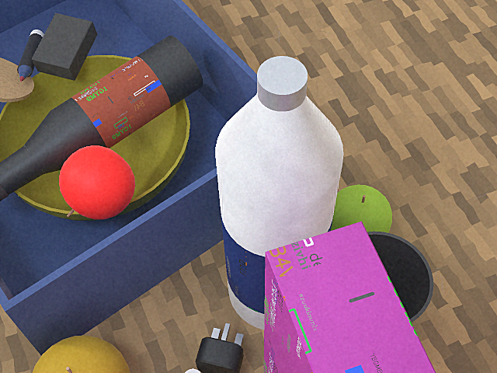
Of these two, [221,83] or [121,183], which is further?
[221,83]

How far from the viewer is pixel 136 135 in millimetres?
770

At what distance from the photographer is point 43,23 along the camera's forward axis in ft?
2.847

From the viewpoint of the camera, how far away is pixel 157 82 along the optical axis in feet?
2.197

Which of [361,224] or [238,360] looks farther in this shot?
[238,360]

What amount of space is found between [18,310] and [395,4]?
587 mm

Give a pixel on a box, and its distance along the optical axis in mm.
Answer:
(64, 47), 729 mm

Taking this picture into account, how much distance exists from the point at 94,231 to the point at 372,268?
402mm

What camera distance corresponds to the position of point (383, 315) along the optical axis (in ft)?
1.197

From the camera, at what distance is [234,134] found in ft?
1.510

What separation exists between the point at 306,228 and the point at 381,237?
151 mm

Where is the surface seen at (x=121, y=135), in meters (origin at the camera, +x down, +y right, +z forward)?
(-0.049, -0.121, 0.674)

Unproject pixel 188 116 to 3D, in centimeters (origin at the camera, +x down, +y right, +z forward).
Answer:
(-7.1, -6.1, 71.1)

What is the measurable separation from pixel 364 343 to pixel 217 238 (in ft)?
1.165

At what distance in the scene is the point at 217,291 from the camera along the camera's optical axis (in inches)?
26.82

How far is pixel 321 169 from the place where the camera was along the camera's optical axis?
18.08 inches

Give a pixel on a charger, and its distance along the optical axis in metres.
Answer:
(220, 353), 0.611 metres

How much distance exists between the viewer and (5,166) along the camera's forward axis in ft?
2.118

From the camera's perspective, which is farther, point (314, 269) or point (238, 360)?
point (238, 360)
